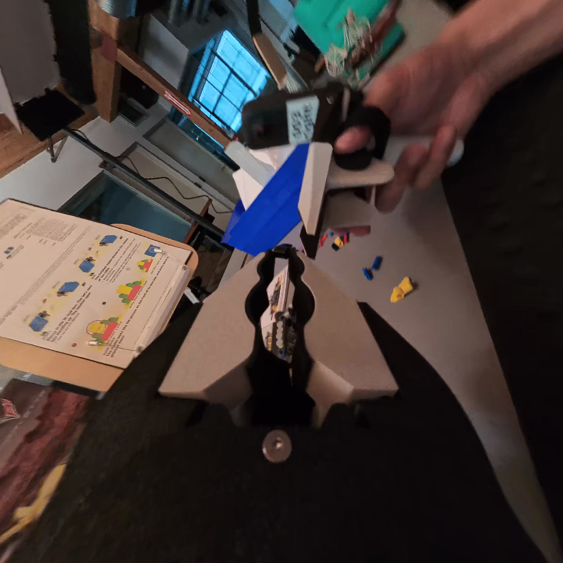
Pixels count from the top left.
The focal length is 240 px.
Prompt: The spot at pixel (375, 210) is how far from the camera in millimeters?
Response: 301

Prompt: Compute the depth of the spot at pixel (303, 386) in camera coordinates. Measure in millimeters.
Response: 75

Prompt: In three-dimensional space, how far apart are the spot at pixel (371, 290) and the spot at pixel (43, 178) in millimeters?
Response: 4920

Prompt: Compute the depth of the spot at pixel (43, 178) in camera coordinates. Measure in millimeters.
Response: 3373

